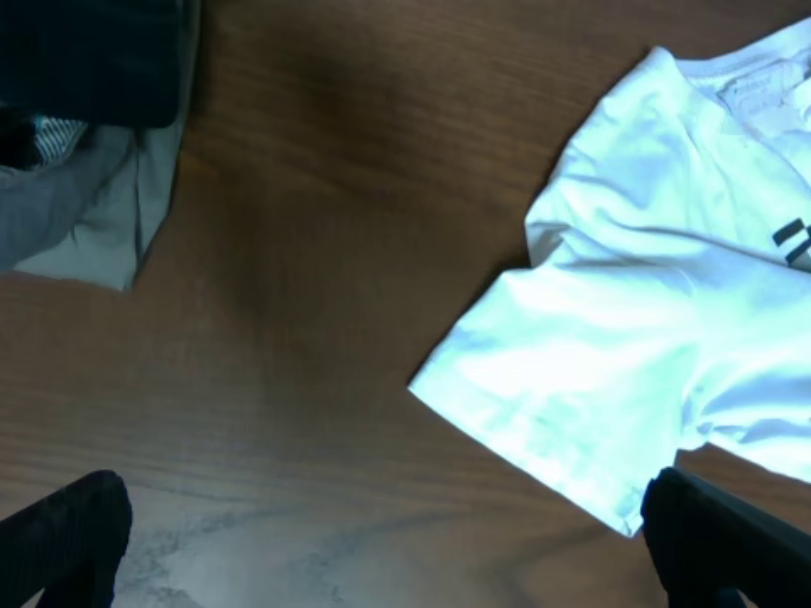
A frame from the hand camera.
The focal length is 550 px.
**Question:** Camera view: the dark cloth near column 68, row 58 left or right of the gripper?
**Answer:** left

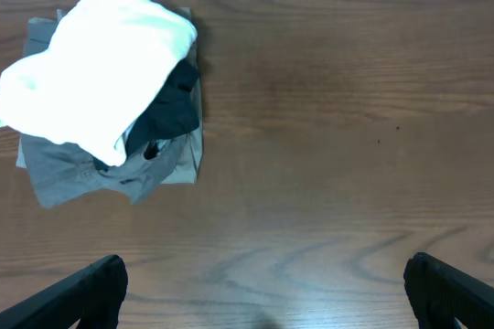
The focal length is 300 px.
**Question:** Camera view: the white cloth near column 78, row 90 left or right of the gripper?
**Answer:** left

